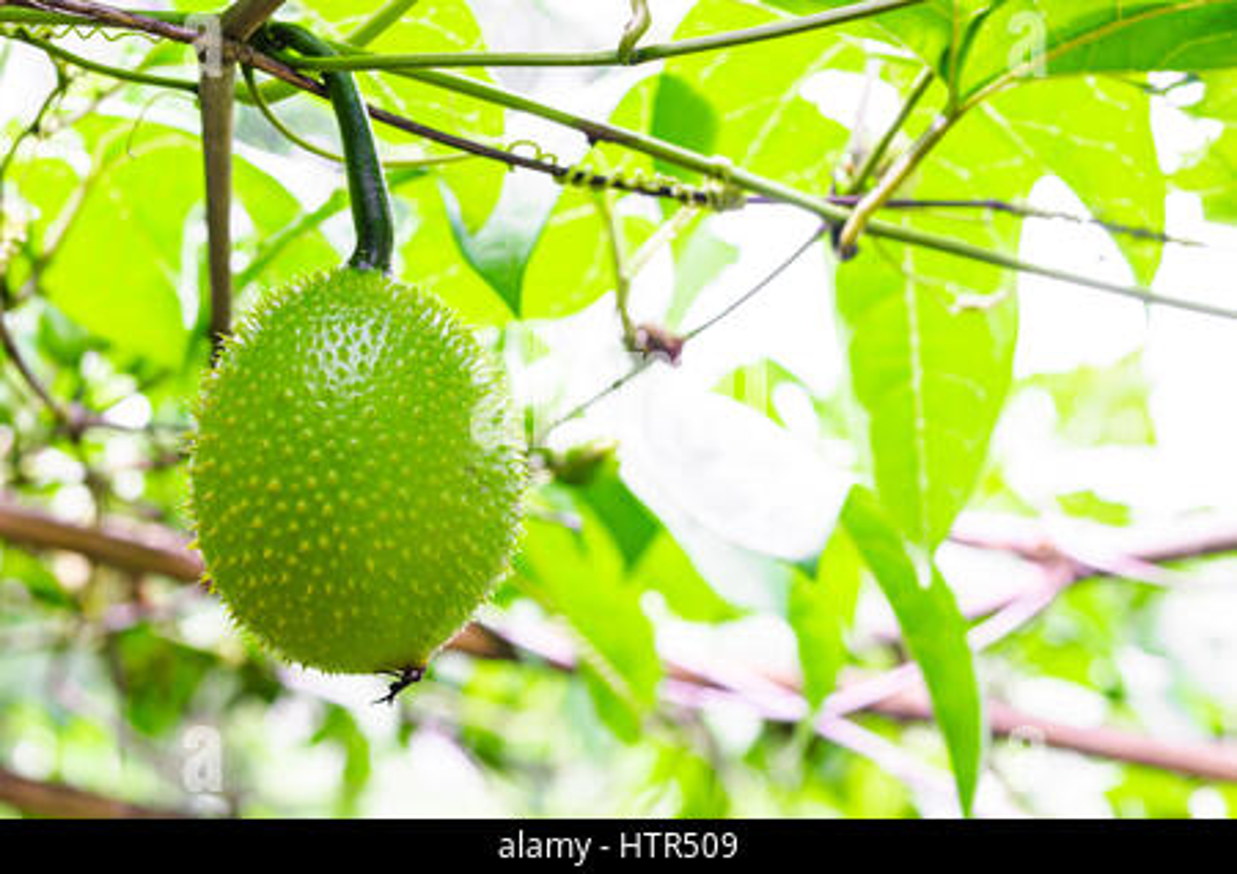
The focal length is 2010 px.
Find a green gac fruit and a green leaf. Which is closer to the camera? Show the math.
Green gac fruit: pixel (355, 474), depth ≈ 58.7 cm
Green leaf: pixel (927, 636), depth ≈ 77.0 cm
Compare the depths: 58.7 < 77.0
Closer: green gac fruit
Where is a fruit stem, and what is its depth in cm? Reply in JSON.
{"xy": [353, 152], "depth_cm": 61.3}
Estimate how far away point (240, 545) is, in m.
0.593
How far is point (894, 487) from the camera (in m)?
0.772
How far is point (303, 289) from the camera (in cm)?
62.3
